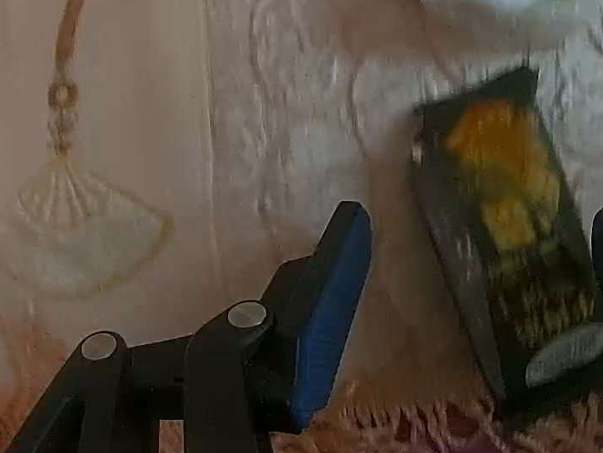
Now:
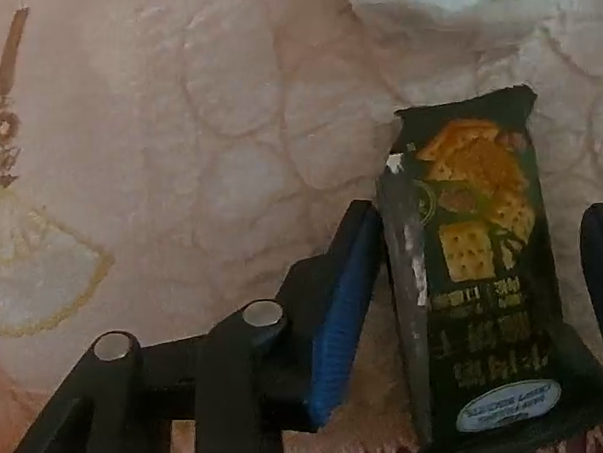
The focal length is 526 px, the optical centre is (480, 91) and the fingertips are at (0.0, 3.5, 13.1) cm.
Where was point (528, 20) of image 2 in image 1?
[577, 19]
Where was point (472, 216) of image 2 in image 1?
[507, 192]
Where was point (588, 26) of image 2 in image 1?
out of view
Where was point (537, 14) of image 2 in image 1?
[584, 14]
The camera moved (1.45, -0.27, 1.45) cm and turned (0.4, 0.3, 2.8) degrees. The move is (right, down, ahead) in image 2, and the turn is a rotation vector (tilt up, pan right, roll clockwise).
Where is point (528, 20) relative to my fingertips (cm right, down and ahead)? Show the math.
Same point in image 1: (577, 19)
Lens distortion: small
Corrected for the turn = (577, 19) rotated by (-0.4, -0.3, -2.8) degrees = (571, 18)
Parallax in x = 571 - 528 = 43 px
Pixels from centre = 571 - 480 = 91 px
Depth = (focal length * move right - pixels from centre * move ahead) / parallax = (526 * 1.45 - 91 * 1.45) / 43 = (762.7 - 131.95) / 43 = 630.75 / 43 = 14.7 cm
Right of the camera = (x - centre x) * depth / focal length = (528 - 480) * 14.7 / 526 = 1.3 cm
Down from the camera = (y - centre y) * depth / focal length = (20 - 91) * 14.7 / 526 = -2.0 cm
Offset = (right, down, depth) - fingertips = (1.3, -2.0, 14.7) - (0.0, 3.5, 13.1) = (1.3, -5.5, 1.6) cm
Between the fingers? no
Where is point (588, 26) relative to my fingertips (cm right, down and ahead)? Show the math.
Same point in image 1: out of view, so can't triangulate
Estimated depth ≈ 16.4 cm
Right of the camera ≈ 3.5 cm
Down from the camera ≈ -2.1 cm
Offset = (right, down, depth) - fingertips = (3.5, -2.1, 16.4) - (0.0, 3.5, 13.1) = (3.5, -5.6, 3.3) cm
Between the fingers? no
